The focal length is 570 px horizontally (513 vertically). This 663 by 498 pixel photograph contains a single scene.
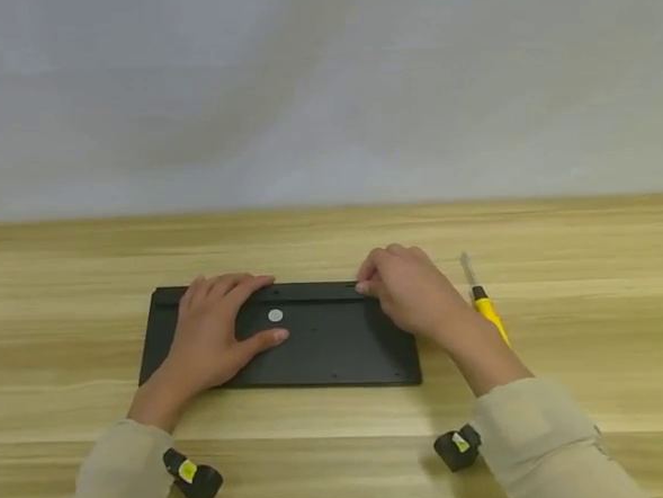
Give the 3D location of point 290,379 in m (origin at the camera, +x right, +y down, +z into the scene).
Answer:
(-0.042, 0.144, 0.586)

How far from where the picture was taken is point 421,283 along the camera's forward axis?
1.764 feet

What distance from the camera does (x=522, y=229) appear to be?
692 mm

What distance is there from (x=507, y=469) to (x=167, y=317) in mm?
362

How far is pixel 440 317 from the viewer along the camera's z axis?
524 mm

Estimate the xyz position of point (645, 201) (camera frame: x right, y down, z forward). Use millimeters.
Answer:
(366, -64, 718)

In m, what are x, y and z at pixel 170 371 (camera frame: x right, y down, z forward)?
(-0.147, 0.123, 0.519)

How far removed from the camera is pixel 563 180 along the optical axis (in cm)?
69.8

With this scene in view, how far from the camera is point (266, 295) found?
0.62 metres

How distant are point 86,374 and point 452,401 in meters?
0.37

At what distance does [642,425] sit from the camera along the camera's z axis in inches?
22.61

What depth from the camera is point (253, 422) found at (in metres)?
0.56

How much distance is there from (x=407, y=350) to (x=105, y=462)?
1.019 ft

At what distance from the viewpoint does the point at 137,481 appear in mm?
428

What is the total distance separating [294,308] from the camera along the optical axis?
62.7 cm

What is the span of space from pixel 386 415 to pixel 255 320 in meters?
0.17
